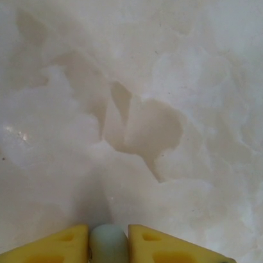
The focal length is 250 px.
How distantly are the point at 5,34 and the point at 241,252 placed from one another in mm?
161

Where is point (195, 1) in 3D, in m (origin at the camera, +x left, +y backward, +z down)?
(-0.025, -0.105, -0.051)

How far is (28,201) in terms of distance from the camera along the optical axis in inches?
3.06

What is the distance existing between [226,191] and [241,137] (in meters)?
0.03

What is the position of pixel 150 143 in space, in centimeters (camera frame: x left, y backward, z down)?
(-0.7, -10.2, 0.5)

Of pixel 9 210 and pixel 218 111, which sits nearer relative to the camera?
pixel 9 210

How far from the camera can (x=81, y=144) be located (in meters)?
0.09

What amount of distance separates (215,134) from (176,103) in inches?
1.13

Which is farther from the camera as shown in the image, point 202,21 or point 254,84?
point 254,84

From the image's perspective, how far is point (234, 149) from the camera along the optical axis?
0.13m

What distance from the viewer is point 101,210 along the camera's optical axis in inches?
3.67

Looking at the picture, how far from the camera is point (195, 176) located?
119mm

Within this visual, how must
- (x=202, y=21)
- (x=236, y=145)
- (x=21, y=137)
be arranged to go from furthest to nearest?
(x=236, y=145) > (x=202, y=21) > (x=21, y=137)

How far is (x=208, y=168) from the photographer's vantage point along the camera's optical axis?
12.3 centimetres

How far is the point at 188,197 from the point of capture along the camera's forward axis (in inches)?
4.66

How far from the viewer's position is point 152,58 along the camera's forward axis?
9.7 centimetres

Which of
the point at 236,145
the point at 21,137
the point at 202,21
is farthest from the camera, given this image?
the point at 236,145

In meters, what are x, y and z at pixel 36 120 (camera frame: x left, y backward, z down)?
(0.029, -0.076, -0.003)

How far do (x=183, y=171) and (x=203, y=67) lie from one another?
46 mm

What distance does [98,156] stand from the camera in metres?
0.09

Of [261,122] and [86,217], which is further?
[261,122]

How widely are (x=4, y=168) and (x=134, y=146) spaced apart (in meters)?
0.05
